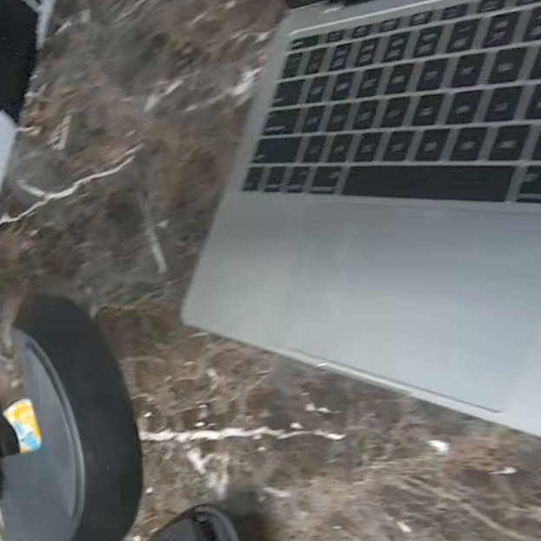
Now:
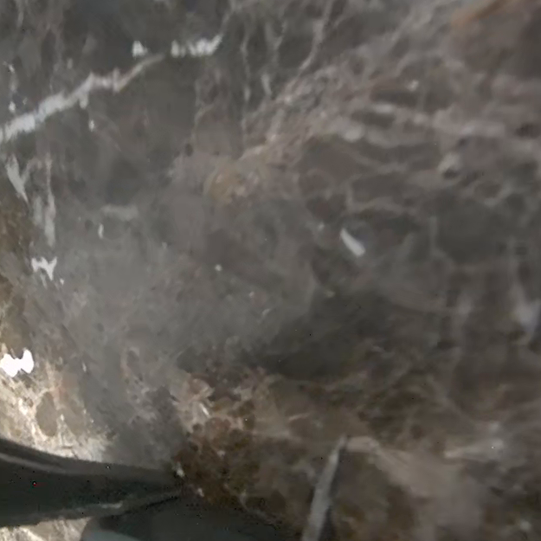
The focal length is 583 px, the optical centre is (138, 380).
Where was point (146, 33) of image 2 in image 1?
[301, 420]
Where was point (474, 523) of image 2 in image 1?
out of view
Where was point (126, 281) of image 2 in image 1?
[278, 527]
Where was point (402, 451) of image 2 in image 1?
out of view
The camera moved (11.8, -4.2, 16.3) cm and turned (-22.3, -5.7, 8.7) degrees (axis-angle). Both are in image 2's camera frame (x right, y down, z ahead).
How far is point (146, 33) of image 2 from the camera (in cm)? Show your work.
Same point in image 1: (301, 420)
Lens distortion: small, but non-square pixels can throw off triangulation
Depth ~ 14.6 cm
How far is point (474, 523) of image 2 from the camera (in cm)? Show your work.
Same point in image 1: out of view, so can't triangulate
Depth ~ 9.6 cm
